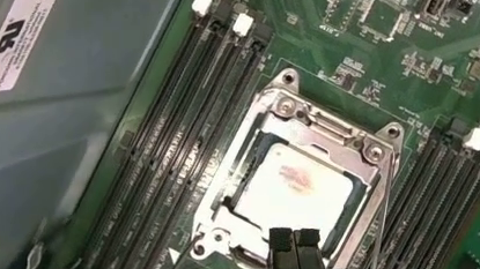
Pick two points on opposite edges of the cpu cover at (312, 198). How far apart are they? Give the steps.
True span ≈ 7.7 cm
Edges: (225, 154), (371, 228)
Apparent span = √((371 − 225)² + (228 − 154)²) = 164 px
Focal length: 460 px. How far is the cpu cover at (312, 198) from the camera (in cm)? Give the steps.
Depth = focal length × true span ÷ apparent span = 460 × 7.7 ÷ 164 = 21.6 cm
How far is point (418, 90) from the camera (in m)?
0.217
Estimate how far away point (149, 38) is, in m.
0.213
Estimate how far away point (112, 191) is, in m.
0.220
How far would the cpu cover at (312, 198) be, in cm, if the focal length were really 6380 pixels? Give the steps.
Depth = focal length × true span ÷ apparent span = 6380 × 7.7 ÷ 164 = 299.5 cm
